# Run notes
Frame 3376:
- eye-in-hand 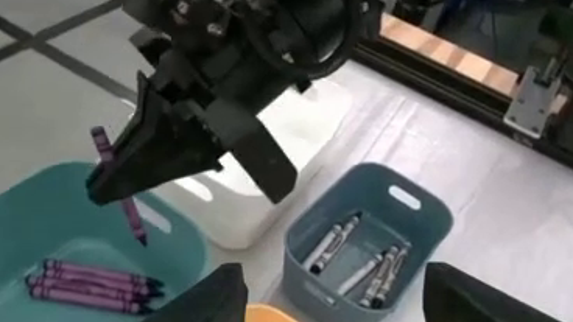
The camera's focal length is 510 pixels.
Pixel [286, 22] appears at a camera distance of 301 mm.
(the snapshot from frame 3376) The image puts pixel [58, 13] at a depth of 2130 mm.
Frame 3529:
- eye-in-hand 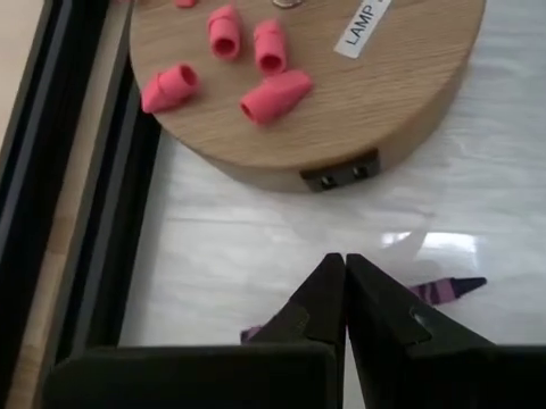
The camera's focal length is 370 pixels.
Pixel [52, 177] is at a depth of 176 mm.
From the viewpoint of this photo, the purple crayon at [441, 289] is 128 mm away.
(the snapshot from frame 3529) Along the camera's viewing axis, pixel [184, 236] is 159 mm out.
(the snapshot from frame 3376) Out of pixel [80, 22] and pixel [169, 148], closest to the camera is pixel [169, 148].
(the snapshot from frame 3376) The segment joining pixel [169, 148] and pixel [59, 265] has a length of 157 mm.
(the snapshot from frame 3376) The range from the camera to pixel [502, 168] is 634 mm.
